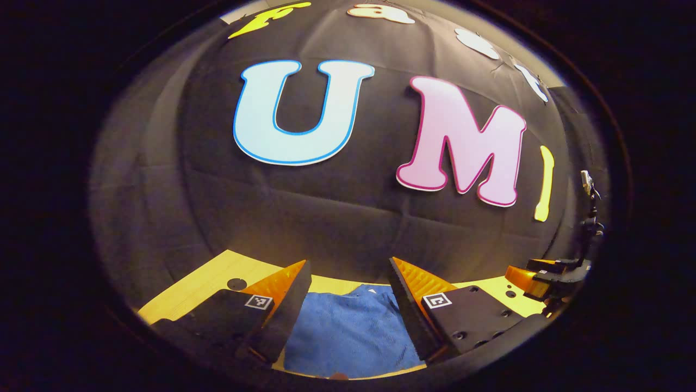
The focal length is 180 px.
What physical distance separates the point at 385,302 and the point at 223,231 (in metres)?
0.505

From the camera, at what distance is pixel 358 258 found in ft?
1.335

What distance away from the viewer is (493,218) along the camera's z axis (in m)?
0.345

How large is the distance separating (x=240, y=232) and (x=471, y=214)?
0.606 metres

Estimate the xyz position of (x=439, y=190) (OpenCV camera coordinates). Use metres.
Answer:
(0.200, -0.025, 0.343)

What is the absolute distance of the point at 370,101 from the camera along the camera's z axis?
11.94 inches

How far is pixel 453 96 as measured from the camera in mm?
279

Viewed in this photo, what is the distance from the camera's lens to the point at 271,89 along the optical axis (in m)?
0.295

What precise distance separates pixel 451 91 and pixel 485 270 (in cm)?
60.7

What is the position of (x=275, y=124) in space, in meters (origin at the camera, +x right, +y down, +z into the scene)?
(-0.155, -0.182, 0.316)

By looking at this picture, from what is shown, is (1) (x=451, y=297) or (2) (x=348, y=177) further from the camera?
(2) (x=348, y=177)

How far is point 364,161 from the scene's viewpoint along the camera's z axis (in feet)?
1.109

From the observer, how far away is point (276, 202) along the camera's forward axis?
371mm

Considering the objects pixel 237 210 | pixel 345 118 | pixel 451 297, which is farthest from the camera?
pixel 237 210

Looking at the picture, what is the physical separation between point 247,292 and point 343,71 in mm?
442

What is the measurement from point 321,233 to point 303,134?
251 millimetres

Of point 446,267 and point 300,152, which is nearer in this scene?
point 300,152

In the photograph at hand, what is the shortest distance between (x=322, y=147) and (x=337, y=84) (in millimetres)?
168

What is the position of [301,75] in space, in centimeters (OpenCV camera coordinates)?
(-10.6, -32.2, 28.7)

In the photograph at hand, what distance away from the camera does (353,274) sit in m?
0.427

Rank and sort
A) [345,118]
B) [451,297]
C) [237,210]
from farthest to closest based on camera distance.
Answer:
1. [237,210]
2. [345,118]
3. [451,297]

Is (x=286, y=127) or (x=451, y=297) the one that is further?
(x=286, y=127)

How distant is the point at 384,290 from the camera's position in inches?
16.05
